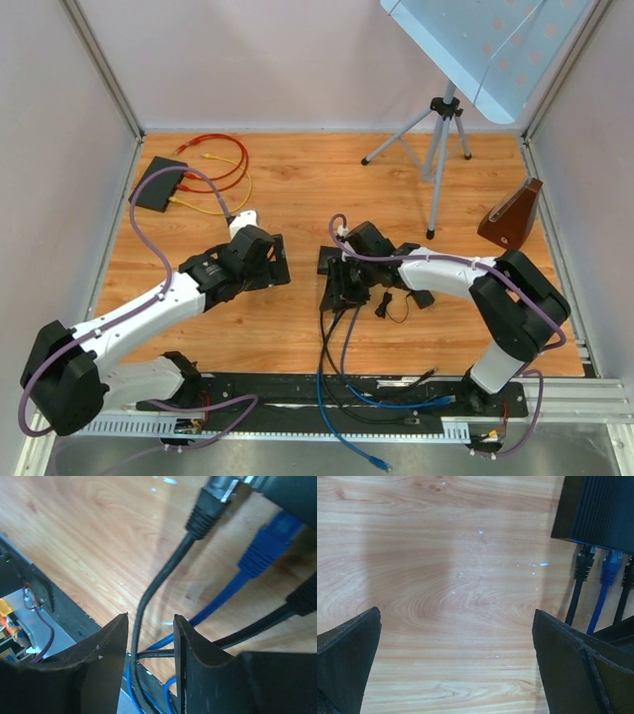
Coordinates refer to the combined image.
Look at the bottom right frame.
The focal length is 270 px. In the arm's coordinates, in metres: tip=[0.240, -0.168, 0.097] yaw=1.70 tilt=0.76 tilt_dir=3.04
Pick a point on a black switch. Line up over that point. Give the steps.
Black switch: pixel (632, 510)
Spot straight below the gripper: (434, 589)
Error right in the picture ≈ 0.169 m
Error up in the picture ≈ 0.070 m
Picture right, in the arm's axes = (cos(yaw), sin(yaw)) = (cos(1.70), sin(1.70)) = (-0.129, 0.992)
Picture up, in the arm's axes = (-sin(yaw), cos(yaw)) = (-0.992, -0.129)
Move = error right · picture right + error up · picture up = 0.169 · (-0.129, 0.992) + 0.070 · (-0.992, -0.129) = (-0.091, 0.159) m
Target = tip + move = (0.240, -0.168) + (-0.091, 0.159) = (0.149, -0.009) m
Distance to move = √((-0.091)² + 0.159²) = 0.183 m
Lined up before the move (within 0.02 m)? 0.183 ≥ 0.02, so no
